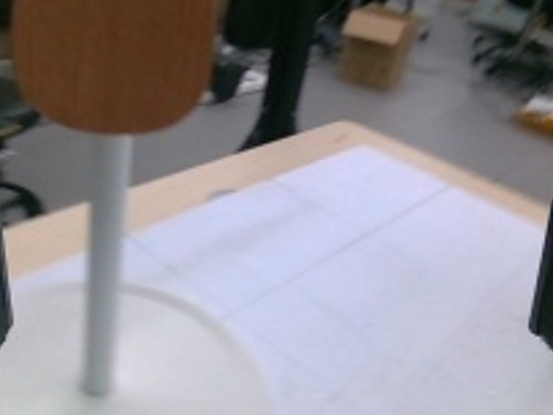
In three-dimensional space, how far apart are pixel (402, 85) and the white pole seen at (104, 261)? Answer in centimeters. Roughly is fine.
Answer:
331 cm.
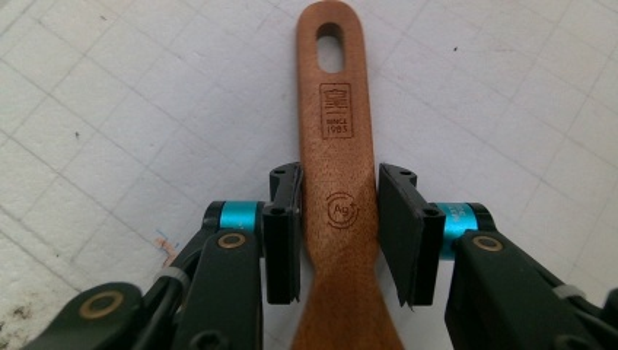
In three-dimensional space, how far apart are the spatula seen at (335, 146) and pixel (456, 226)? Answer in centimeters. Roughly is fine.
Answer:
4 cm.
